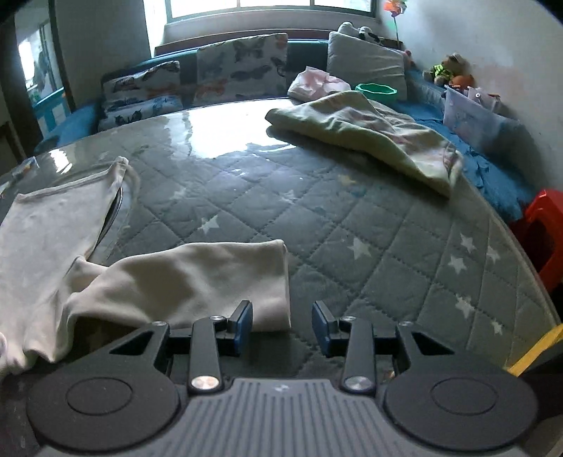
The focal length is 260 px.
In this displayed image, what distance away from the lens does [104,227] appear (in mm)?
261

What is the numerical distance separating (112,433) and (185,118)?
55.1 centimetres

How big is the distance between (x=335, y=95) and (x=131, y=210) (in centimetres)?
37.0

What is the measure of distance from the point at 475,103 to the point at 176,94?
1.81 metres

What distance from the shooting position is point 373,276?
0.686 ft

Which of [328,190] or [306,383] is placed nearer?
[306,383]

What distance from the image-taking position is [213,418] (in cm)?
4.4

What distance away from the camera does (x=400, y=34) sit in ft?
5.14

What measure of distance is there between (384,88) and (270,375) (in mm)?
1746

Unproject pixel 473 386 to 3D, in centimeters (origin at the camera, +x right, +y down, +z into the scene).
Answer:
(4.8, 3.5, 4.5)

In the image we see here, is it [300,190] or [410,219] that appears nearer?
[410,219]

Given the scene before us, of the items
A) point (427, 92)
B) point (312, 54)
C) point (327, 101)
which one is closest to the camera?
point (327, 101)

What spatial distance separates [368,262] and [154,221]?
0.22m

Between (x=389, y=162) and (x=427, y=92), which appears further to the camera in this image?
(x=427, y=92)

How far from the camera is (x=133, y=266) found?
166mm

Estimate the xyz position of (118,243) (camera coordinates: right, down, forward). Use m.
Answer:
(-0.175, 0.000, 0.241)

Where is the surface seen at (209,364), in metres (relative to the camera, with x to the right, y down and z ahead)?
(-0.019, 0.033, 0.064)

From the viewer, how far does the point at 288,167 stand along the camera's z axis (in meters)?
0.32

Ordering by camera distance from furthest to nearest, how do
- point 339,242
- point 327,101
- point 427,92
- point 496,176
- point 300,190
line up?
point 427,92 → point 496,176 → point 327,101 → point 300,190 → point 339,242

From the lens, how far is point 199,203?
27.9 centimetres

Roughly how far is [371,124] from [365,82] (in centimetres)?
150.6

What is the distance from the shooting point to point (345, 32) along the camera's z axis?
141.7 cm

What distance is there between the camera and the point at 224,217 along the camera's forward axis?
0.26m
